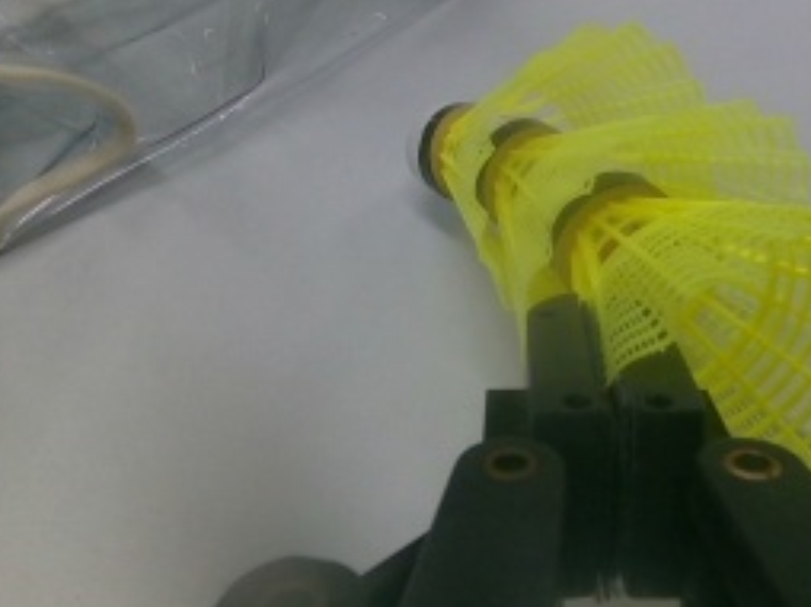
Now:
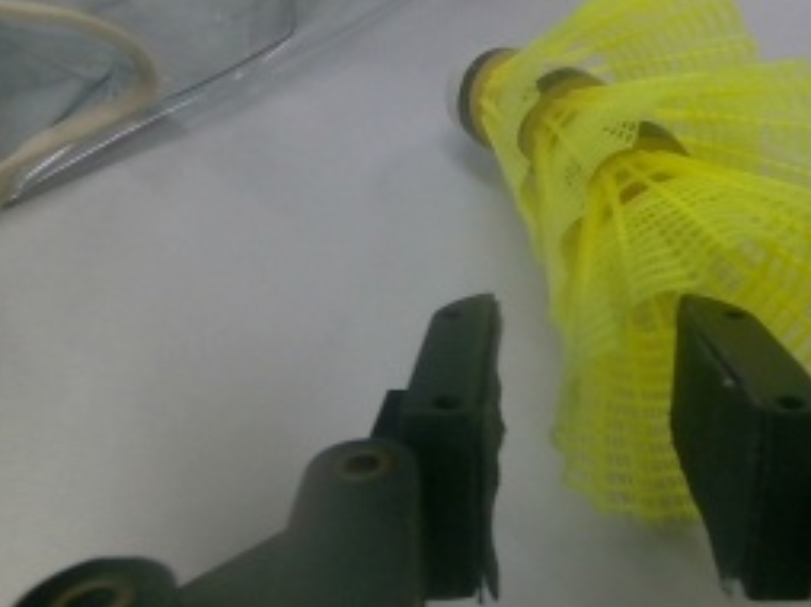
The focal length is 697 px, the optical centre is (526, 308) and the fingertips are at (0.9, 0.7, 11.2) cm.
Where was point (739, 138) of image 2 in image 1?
[693, 177]
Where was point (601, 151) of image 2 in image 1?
[561, 198]
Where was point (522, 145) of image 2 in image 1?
[480, 197]
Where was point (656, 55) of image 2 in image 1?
[608, 102]
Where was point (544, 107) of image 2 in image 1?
[502, 158]
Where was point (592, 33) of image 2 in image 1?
[544, 84]
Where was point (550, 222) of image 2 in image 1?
[515, 269]
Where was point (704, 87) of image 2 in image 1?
[655, 130]
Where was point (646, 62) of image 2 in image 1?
[599, 109]
